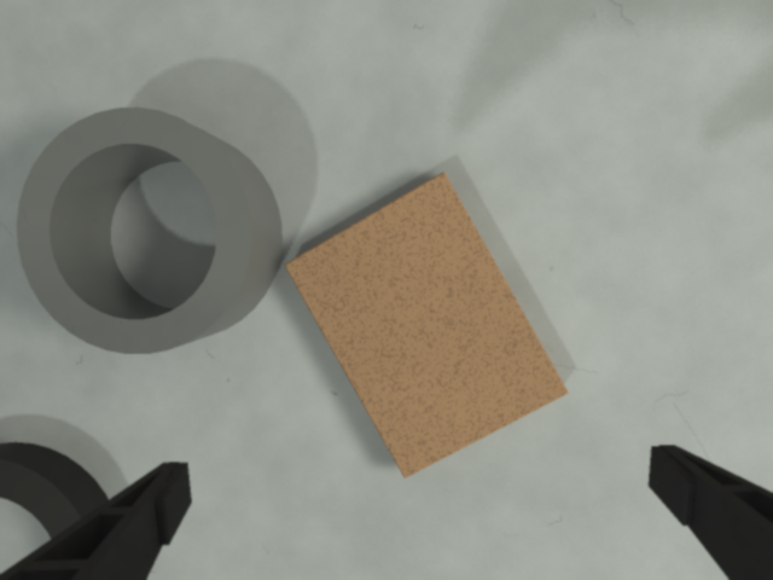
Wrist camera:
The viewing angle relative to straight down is 6°.
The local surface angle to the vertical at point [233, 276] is 90°.
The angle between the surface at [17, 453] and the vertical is 0°.
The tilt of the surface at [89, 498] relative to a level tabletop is 90°.
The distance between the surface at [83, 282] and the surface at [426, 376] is 165 mm.
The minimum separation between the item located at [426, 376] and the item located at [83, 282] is 6 mm.
